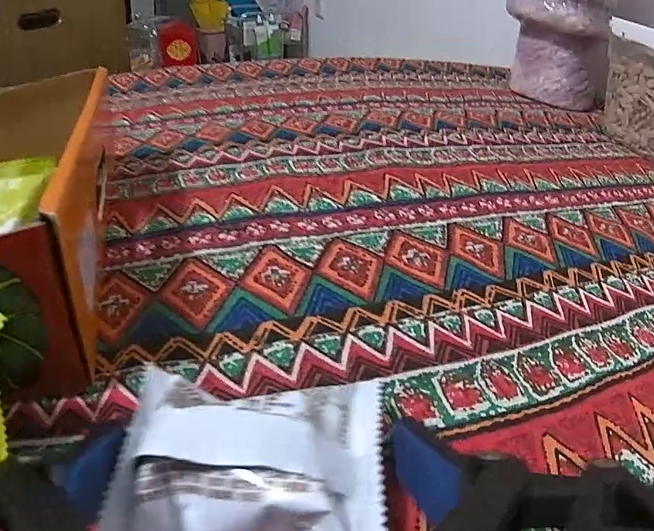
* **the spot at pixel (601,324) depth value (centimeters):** 21.9
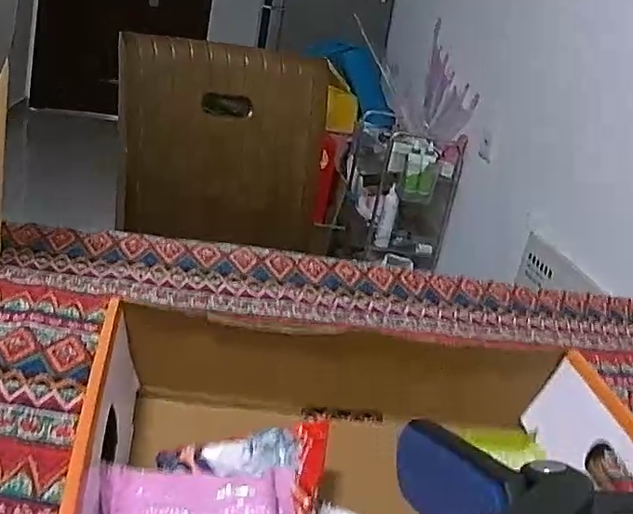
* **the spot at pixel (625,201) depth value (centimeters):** 134.9
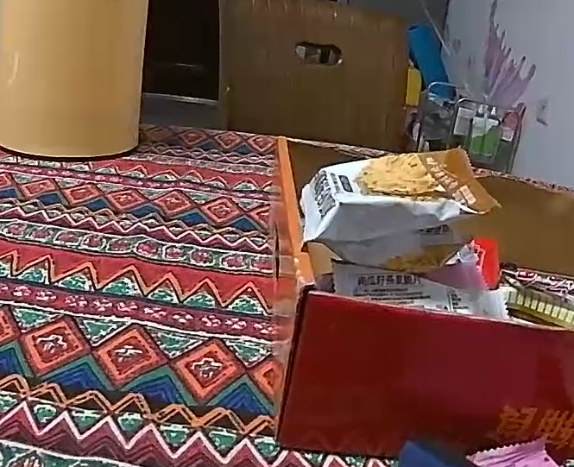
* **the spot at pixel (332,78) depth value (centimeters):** 120.7
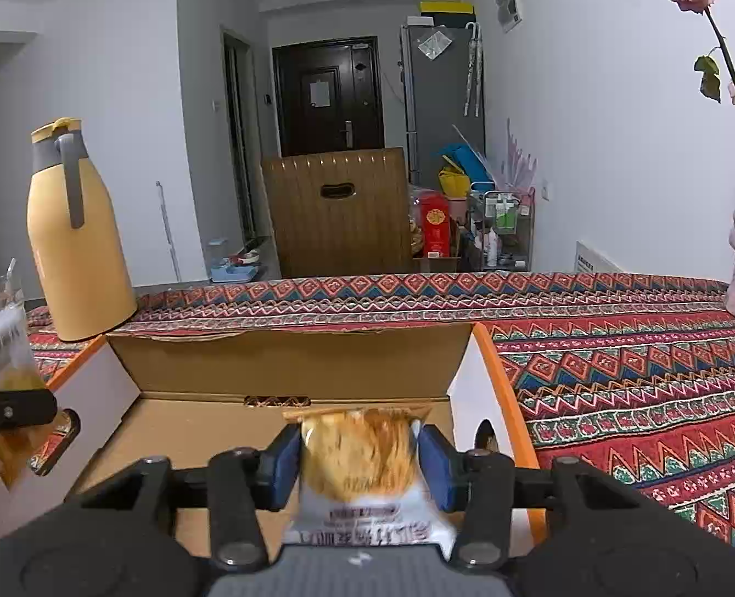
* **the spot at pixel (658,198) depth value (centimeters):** 82.2
